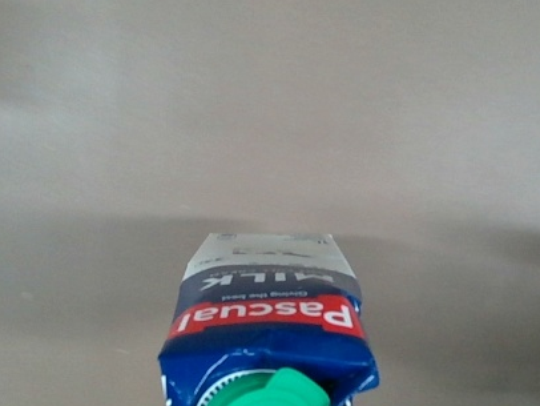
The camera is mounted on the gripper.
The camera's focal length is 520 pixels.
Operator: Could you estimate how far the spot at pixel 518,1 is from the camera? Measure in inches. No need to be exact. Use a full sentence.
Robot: The depth of the spot at pixel 518,1 is 16 inches.
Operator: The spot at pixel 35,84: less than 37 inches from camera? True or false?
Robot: true
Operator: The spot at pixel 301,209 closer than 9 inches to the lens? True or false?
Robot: false
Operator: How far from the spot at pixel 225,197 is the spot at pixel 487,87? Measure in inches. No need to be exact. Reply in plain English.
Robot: Straight-line distance, the spot at pixel 487,87 to the spot at pixel 225,197: 9 inches.
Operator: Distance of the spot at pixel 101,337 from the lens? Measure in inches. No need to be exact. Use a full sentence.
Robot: The estimated depth of the spot at pixel 101,337 from the camera is 16 inches.
